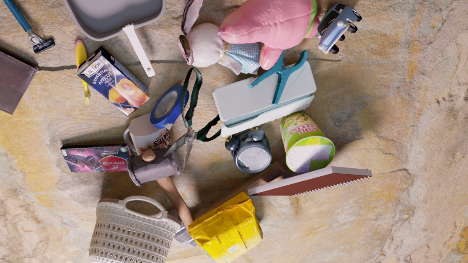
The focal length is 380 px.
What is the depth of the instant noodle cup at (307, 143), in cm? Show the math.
Opposite edges: (303, 112), (303, 173)
Actual size parallel to the image plane ≈ 12.8 cm
Size in the image = 173 - 112 = 61 px
Distance = focal length * actual size / size in the image = 380 * 12.8 / 61 = 79.7 cm
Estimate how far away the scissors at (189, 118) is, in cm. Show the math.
Opposite edges: (192, 67), (169, 154)
Actual size parallel to the image plane ≈ 17.1 cm
Size in the image = sqrt((192 - 169)^2 + (154 - 67)^2) = 90 px
Distance = focal length * actual size / size in the image = 380 * 17.1 / 90 = 72.2 cm
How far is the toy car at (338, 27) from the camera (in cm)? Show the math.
Opposite edges: (353, 8), (318, 48)
Actual size parallel to the image plane ≈ 8.9 cm
Size in the image = sqrt((353 - 318)^2 + (48 - 8)^2) = 53 px
Distance = focal length * actual size / size in the image = 380 * 8.9 / 53 = 63.8 cm
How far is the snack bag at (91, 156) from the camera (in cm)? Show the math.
Opposite edges: (63, 156), (130, 154)
Actual size parallel to the image plane ≈ 14.5 cm
Size in the image = sqrt((130 - 63)^2 + (156 - 154)^2) = 67 px
Distance = focal length * actual size / size in the image = 380 * 14.5 / 67 = 82.2 cm
